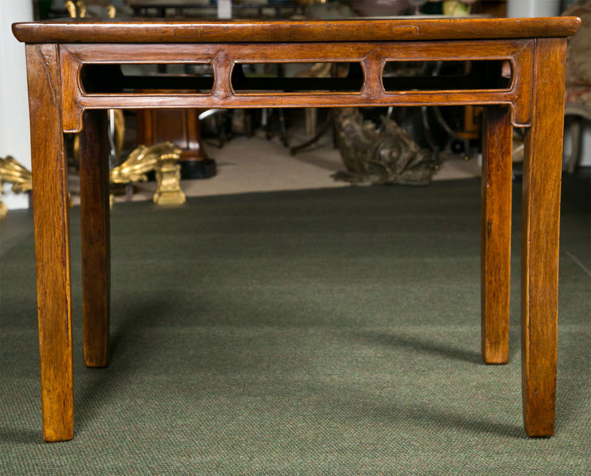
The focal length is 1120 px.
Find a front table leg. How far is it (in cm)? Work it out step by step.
Position in the image: (542, 237)
Endpoints: (536, 435), (549, 38)
Size in the image = √((549 - 536)² + (435 - 38)²) = 397 px
Actual size ≈ 47.2 cm
Distance = focal length × actual size / size in the image = 1120 × 47.2 / 397 = 133.2 cm
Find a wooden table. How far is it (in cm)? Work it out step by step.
Position in the image: (363, 43)
Endpoints: (34, 152), (559, 152)
Size in the image = 559 - 34 = 525 px
Actual size ≈ 60.9 cm
Distance = focal length × actual size / size in the image = 1120 × 60.9 / 525 = 129.9 cm
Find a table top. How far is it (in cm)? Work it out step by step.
Position in the image: (294, 30)
Endpoints: (12, 30), (576, 30)
Size in the image = 576 - 12 = 564 px
Actual size ≈ 63.4 cm
Distance = focal length × actual size / size in the image = 1120 × 63.4 / 564 = 125.9 cm
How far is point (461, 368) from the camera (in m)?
1.61
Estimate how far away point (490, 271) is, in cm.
157.6
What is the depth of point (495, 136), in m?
1.54
